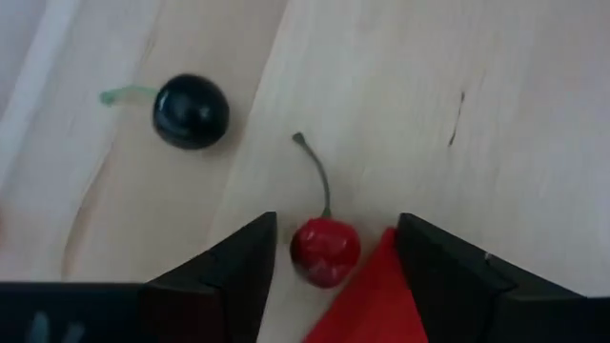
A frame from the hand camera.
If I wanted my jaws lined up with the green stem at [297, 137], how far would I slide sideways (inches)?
left 0.5 in
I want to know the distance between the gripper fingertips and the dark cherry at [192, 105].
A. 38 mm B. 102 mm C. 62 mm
C. 62 mm
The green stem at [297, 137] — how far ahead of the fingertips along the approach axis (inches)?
0.4 in
